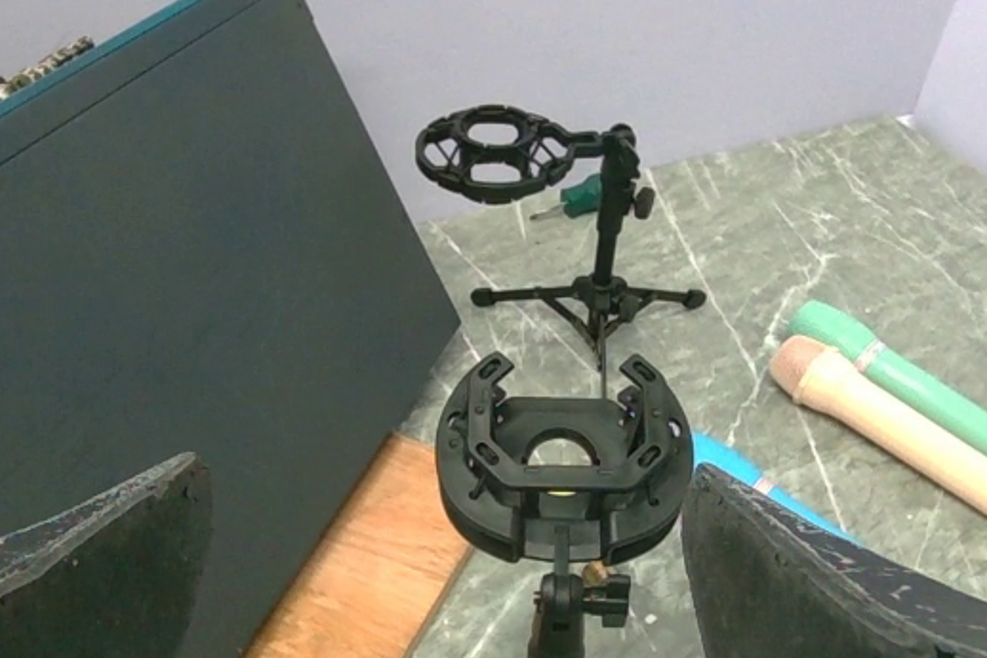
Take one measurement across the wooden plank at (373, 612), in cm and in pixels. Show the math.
Physical size: about 8.2 cm
Opposite edges: (303, 572), (415, 637)
Apparent size = sqrt((415 - 303)^2 + (637 - 572)^2) = 129 px
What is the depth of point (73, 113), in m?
0.383
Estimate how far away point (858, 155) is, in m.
0.885
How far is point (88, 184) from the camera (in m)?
0.389
